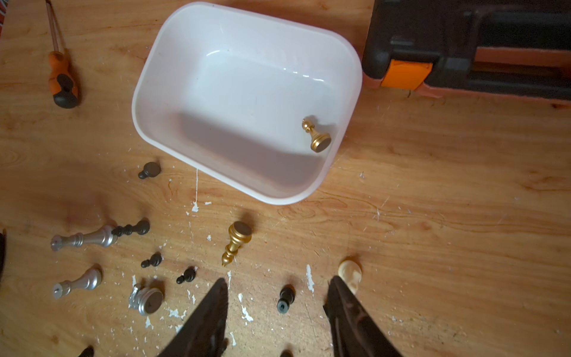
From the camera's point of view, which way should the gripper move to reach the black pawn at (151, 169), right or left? Left.
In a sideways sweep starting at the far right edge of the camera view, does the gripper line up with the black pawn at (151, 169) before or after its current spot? After.
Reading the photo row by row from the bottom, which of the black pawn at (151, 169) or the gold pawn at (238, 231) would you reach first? The gold pawn.
